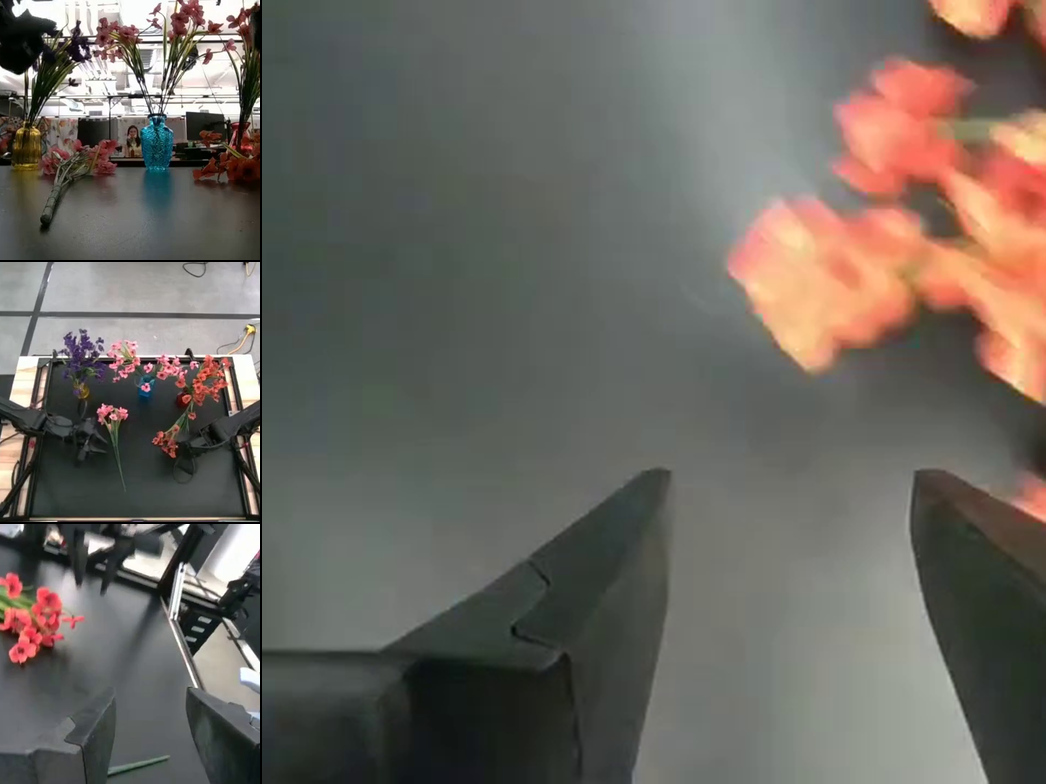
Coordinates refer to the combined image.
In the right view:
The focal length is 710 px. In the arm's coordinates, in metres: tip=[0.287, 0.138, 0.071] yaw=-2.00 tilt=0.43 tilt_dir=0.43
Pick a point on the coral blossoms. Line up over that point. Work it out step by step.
Coral blossoms: at (1030, 240)
Going straight down, the gripper lands at: (883, 438)
Gap right in the picture ≈ 0.032 m
Gap up in the picture ≈ 0.047 m
Picture right, in the arm's axes = (cos(yaw), sin(yaw)) = (cos(-2.00), sin(-2.00)) = (-0.416, -0.909)
Picture up, in the arm's axes = (-sin(yaw), cos(yaw)) = (0.909, -0.416)
Move = gap right × picture right + gap up × picture up = 0.032 × (-0.416, -0.909) + 0.047 × (0.909, -0.416) = (0.029, -0.049) m
Goal = tip + move = (0.287, 0.138) + (0.029, -0.049) = (0.316, 0.089) m
Length of the move = √(0.029² + (-0.049)²) = 0.057 m
Lined up already (within 0.02 m)? 0.057 ≥ 0.02, so no
